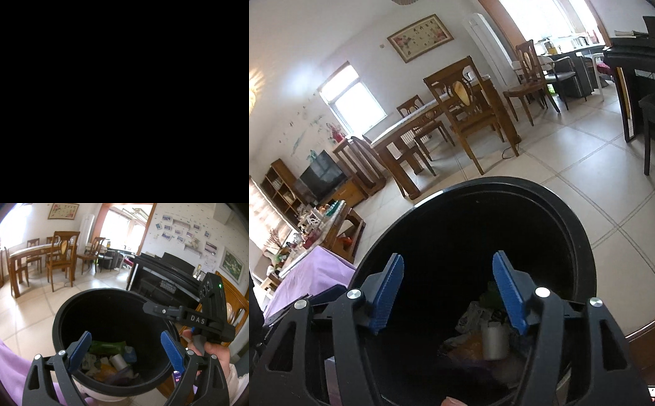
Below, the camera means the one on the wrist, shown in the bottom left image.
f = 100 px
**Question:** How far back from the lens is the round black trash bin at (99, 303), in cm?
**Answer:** Looks like 24 centimetres.

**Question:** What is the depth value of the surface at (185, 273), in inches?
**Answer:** About 47 inches from the camera.

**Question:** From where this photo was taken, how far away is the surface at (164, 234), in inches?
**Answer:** Approximately 55 inches.

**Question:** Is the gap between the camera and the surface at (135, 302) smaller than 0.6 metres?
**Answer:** Yes.

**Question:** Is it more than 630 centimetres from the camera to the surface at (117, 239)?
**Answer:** No.

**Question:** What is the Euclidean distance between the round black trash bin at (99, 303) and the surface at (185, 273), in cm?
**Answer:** approx 146 centimetres

